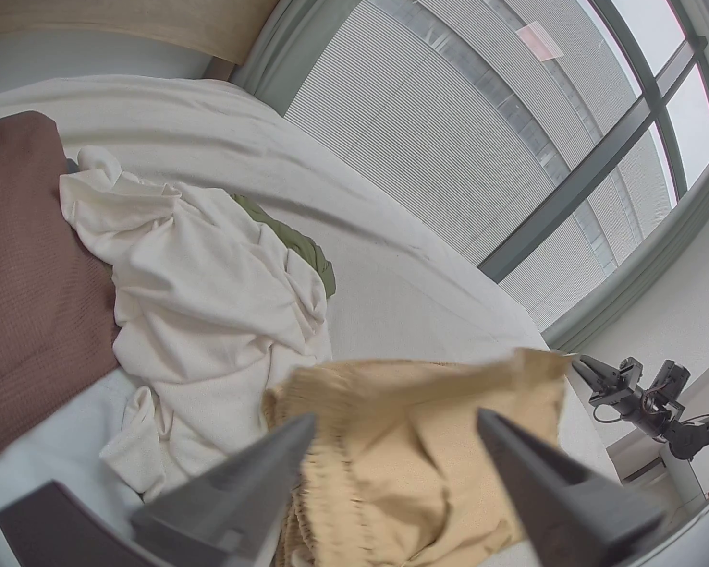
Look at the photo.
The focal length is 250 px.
1. In terms of depth, which comes first from the camera: the spot at (x=588, y=307) or the spot at (x=247, y=221)?
The spot at (x=247, y=221).
2. Who is nearer to the camera, the spot at (x=491, y=193) or the spot at (x=251, y=179)?
The spot at (x=251, y=179).
3. Estimate the camera's range to the spot at (x=337, y=241). (in inches)
16.0 inches.
4. Give me the direct distance from the spot at (x=418, y=291) to the spot at (x=548, y=208). (in inches)
46.8 inches.
5. Tell me the distance from the viewpoint to the spot at (x=548, y=208). (in inches)
42.2 inches.
6. what's the real distance the spot at (x=491, y=193) to the spot at (x=247, y=221)
(in inches)
49.0 inches.
7. Estimate the distance from the camera to the spot at (x=418, y=291). (in inches)
18.3 inches.
